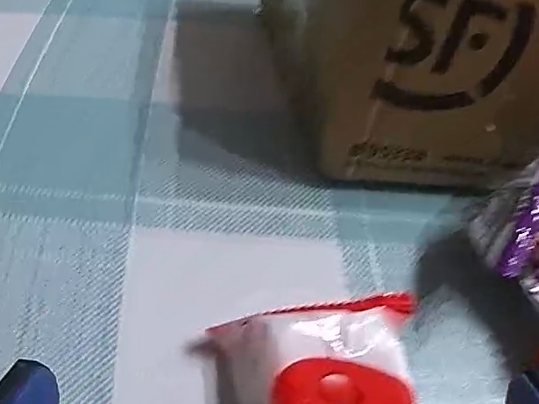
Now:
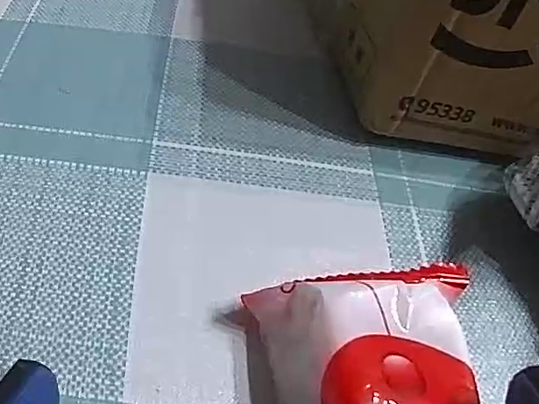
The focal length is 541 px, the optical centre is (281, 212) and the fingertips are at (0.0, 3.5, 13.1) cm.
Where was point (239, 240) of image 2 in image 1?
[210, 282]
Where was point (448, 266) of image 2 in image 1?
[393, 296]
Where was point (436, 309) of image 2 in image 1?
[377, 334]
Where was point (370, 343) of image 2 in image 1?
[310, 365]
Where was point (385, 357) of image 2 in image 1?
[323, 377]
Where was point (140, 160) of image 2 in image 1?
[124, 215]
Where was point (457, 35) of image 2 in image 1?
[395, 85]
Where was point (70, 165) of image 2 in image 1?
[64, 222]
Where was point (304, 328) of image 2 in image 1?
[258, 355]
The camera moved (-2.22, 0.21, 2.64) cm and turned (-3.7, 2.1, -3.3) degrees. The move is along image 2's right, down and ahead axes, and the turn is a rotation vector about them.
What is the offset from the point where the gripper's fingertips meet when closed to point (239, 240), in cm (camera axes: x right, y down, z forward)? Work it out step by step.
Match in image 1: (210, 282)
Lens distortion: small
With the camera's turn undone = (210, 282) rotated by (3.7, -2.1, 3.3) degrees = (187, 242)
Shift in x = 187 - 239 = -52 px
Pixels from centre = 187 - 281 = -94 px
Depth = (focal length * move right - pixels from centre * move ahead) / shift = (541 * (-2.22) - (-94) * 2.64) / (-52) = (-1201.02 - (-248.16)) / (-52) = -952.86 / (-52) = 18.3 cm
Right of the camera = (x - centre x) * depth / focal length = (239 - 281) * 18.3 / 541 = -1.4 cm
Down from the camera = (y - centre y) * depth / focal length = (240 - 212) * 18.3 / 541 = 0.9 cm
Offset = (right, down, depth) - fingertips = (-1.4, 0.9, 18.3) - (0.0, 3.5, 13.1) = (-1.4, -2.6, 5.2) cm
If I closed now, would that point be between the fingertips? no
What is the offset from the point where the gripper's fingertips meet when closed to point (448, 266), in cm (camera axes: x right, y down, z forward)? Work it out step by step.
Match in image 1: (393, 296)
Lens distortion: small
With the camera's turn undone = (393, 296) rotated by (3.7, -2.1, 3.3) degrees = (368, 266)
Shift in x = 368 - 448 = -80 px
Pixels from centre = 368 - 281 = 87 px
Depth = (focal length * move right - pixels from centre * move ahead) / shift = (541 * (-2.22) - 87 * 2.64) / (-80) = (-1201.02 - 229.68) / (-80) = -1430.7 / (-80) = 17.9 cm
Right of the camera ~ 5.7 cm
Down from the camera ~ 1.9 cm
Offset = (right, down, depth) - fingertips = (5.7, 1.9, 17.9) - (0.0, 3.5, 13.1) = (5.7, -1.6, 4.8) cm
If I closed now, would that point be between the fingertips? no
